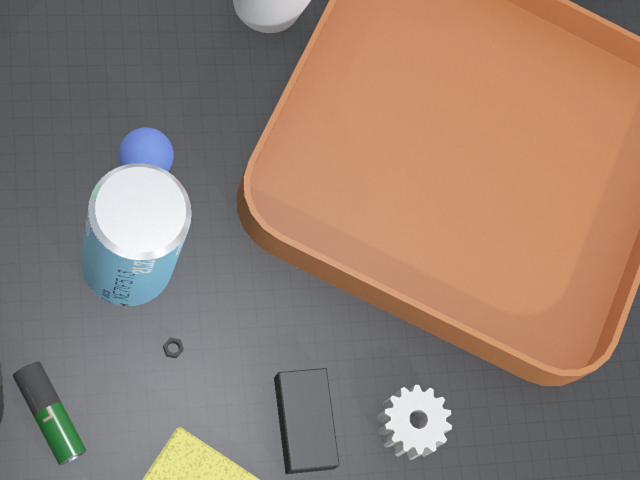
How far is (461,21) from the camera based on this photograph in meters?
1.094

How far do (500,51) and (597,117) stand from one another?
0.312 feet

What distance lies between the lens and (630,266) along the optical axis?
104.5 cm

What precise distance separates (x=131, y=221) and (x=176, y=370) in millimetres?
147

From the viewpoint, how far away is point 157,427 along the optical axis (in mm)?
946

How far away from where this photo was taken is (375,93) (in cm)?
105.8

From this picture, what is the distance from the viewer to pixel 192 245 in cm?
99.2

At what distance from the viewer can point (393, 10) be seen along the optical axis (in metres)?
1.084

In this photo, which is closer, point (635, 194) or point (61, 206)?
point (61, 206)

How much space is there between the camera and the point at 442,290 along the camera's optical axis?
3.343ft

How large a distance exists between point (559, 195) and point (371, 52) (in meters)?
0.187

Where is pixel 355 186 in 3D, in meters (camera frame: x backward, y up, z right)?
(-1.030, 0.041, 0.027)

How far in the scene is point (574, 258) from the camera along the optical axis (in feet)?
3.446

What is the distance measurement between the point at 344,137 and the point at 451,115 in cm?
9.1

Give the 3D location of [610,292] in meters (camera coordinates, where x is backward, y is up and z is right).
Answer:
(-1.048, -0.041, 0.226)

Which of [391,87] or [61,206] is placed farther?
[391,87]
